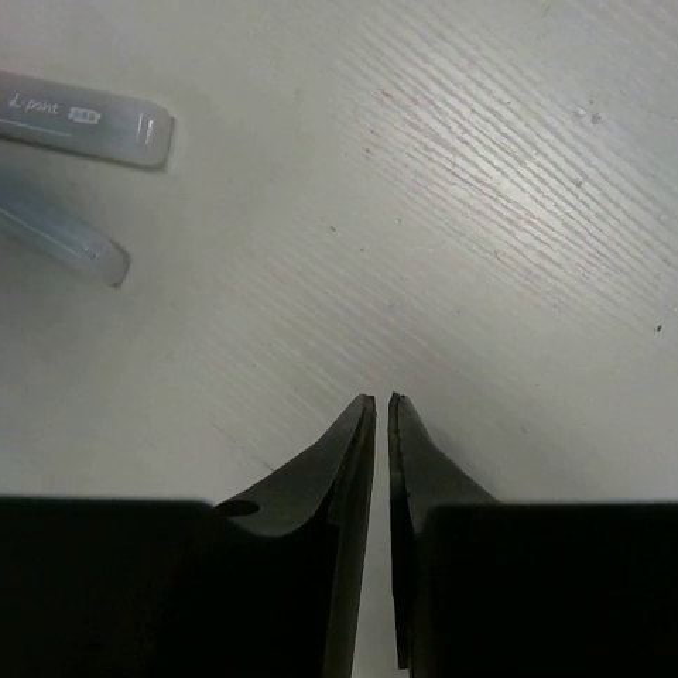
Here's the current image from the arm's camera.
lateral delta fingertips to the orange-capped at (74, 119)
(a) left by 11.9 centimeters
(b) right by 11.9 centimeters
(a) left by 11.9 centimeters
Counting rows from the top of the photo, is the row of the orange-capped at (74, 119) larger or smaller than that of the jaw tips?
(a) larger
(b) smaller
(b) smaller
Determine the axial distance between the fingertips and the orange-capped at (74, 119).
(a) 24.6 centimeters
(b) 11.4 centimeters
(b) 11.4 centimeters
